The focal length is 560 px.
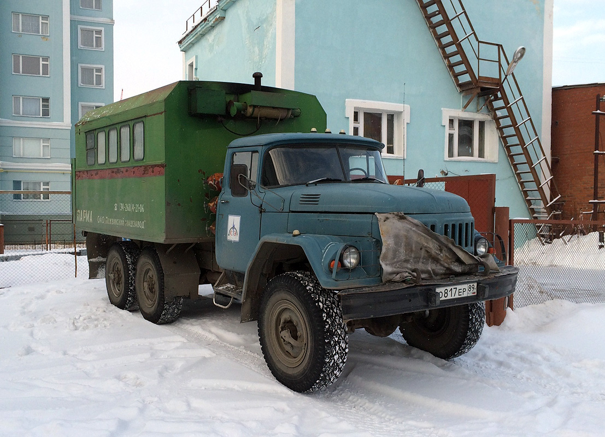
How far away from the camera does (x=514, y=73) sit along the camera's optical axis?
16.8m

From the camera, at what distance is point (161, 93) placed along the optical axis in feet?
24.1

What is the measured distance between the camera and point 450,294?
489 cm

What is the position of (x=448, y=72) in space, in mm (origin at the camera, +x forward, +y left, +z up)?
(16141, -4222, 4230)

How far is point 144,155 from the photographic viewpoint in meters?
7.69

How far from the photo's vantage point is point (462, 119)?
54.6 feet

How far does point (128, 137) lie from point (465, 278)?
539 centimetres

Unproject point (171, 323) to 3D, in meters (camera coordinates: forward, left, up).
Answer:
(7.92, 1.85, -1.49)

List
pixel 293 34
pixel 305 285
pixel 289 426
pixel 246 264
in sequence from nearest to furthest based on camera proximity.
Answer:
pixel 289 426
pixel 305 285
pixel 246 264
pixel 293 34

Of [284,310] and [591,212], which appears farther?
[591,212]

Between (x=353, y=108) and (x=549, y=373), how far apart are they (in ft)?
33.8

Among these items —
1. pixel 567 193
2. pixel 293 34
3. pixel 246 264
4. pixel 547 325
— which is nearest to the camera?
pixel 246 264

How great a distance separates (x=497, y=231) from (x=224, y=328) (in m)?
3.94

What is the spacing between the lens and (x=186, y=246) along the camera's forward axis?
7922 mm

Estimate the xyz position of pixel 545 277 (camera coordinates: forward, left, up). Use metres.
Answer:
(9.20, -4.00, -0.97)

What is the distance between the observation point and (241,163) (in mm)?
6523

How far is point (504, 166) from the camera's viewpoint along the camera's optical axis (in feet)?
55.5

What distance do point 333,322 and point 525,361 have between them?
2.57 metres

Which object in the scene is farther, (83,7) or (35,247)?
(83,7)

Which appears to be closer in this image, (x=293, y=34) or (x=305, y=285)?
(x=305, y=285)

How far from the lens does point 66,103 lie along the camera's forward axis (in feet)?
97.5

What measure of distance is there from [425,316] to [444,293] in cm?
147

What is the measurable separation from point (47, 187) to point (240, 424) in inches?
1102
